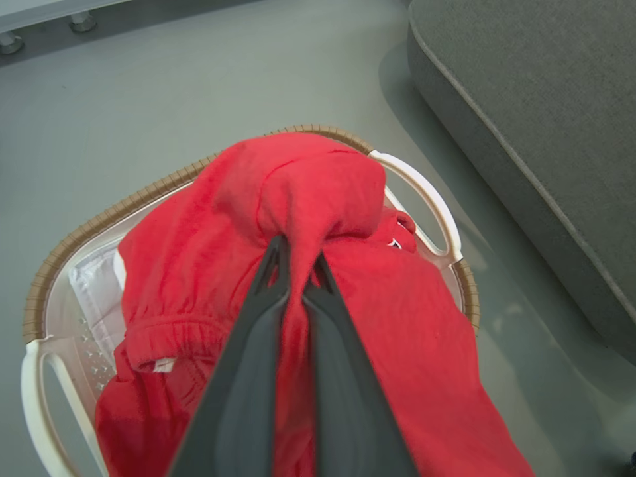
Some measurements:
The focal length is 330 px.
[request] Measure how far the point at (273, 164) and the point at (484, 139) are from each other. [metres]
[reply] ~0.373 meters
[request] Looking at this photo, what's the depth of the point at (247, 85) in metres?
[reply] ~0.460 meters
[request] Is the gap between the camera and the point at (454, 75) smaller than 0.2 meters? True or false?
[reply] false
